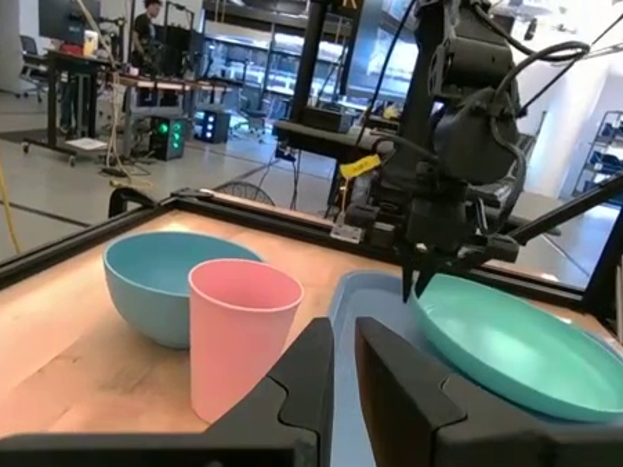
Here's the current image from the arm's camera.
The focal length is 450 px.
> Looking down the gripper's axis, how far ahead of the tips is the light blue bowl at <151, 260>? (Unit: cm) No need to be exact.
33 centimetres ahead.
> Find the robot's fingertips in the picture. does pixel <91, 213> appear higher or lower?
Pixel <91, 213> is higher in the picture.
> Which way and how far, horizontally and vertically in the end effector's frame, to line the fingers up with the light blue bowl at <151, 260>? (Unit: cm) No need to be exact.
It's 16 centimetres to the left and 11 centimetres down.
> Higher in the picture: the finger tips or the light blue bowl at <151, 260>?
In the picture, the light blue bowl at <151, 260> appears higher than the finger tips.
